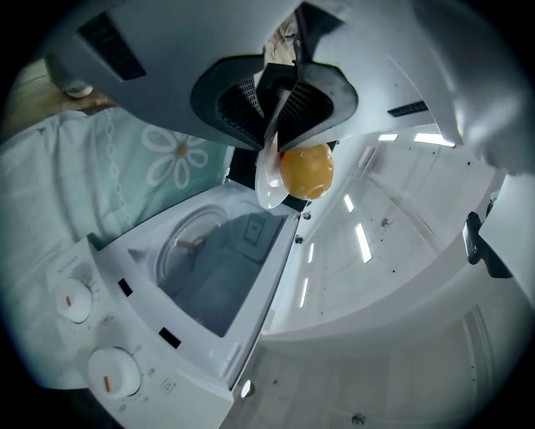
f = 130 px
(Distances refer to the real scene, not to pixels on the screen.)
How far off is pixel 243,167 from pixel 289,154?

22.7 centimetres

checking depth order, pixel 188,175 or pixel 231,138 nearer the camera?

Pixel 231,138

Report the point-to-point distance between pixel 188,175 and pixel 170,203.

6.5 centimetres

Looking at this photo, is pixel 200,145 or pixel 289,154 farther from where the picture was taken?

Pixel 200,145

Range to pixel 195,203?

23.5 centimetres

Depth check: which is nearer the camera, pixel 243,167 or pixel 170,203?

Pixel 170,203

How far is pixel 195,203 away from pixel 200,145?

11.6 centimetres

